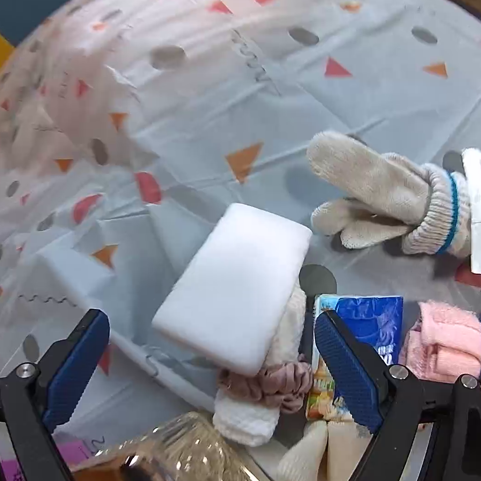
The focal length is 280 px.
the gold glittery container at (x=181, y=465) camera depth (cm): 9.6
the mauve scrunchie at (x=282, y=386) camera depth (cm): 12.5
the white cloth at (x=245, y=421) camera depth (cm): 12.4
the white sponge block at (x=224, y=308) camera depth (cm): 13.6
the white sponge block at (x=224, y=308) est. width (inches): 2.2
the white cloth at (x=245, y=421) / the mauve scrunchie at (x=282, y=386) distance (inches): 1.1
